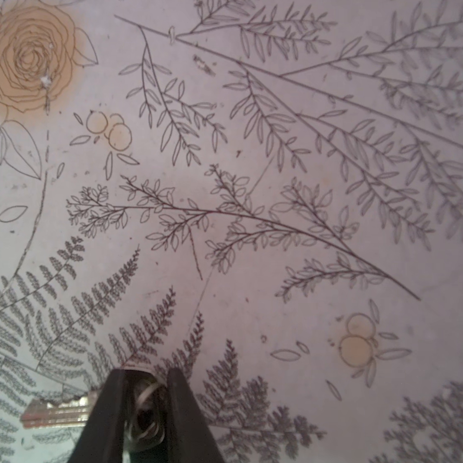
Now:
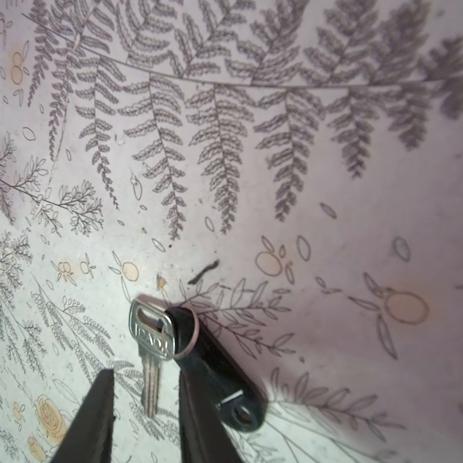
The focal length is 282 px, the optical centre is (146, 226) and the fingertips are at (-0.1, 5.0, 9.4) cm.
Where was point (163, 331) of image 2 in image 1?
out of view
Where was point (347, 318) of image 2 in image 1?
out of view
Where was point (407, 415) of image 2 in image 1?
out of view
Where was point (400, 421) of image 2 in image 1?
out of view
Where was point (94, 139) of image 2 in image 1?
out of view
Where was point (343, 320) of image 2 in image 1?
out of view
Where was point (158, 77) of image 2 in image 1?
[72, 390]
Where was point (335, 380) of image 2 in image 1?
out of view
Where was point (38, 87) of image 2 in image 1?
out of view
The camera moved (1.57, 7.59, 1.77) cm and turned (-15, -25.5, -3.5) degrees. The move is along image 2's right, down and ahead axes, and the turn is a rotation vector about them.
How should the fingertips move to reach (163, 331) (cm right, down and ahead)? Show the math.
Match in image 1: out of view, so can't triangulate
Depth by eye ≈ 11.1 cm
Right of the camera ≈ 0.7 cm
Down from the camera ≈ 3.9 cm
Offset = (right, down, depth) - fingertips = (0.7, 3.9, 11.1) - (-0.1, 5.0, 9.4) = (0.8, -1.1, 1.7) cm
Would closing now pinch that exact spot? no
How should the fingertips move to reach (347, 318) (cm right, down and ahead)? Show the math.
Match in image 1: out of view, so can't triangulate
Depth by eye ≈ 8.0 cm
Right of the camera = (x - centre x) · depth / focal length = (347 - 146) · 8.0 / 282 = 5.7 cm
Down from the camera = (y - centre y) · depth / focal length = (318 - 226) · 8.0 / 282 = 2.6 cm
Offset = (right, down, depth) - fingertips = (5.7, 2.6, 8.0) - (-0.1, 5.0, 9.4) = (5.8, -2.4, -1.4) cm
Would closing now pinch that exact spot? no
